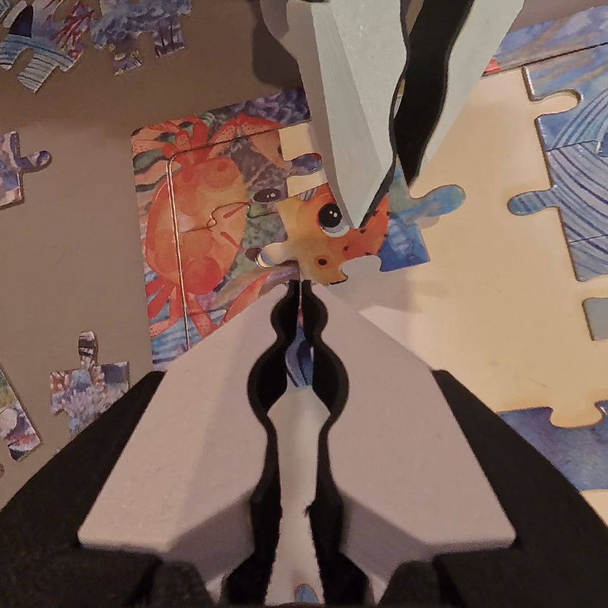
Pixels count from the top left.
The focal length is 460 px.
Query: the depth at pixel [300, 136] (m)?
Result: 0.186 m
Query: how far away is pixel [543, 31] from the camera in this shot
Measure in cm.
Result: 17.6 cm
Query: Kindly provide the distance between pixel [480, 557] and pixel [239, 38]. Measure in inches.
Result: 8.2 in
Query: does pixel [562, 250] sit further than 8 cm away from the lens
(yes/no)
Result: yes
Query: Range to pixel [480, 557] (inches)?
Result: 2.4 in
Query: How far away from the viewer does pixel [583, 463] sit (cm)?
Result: 14.4 cm
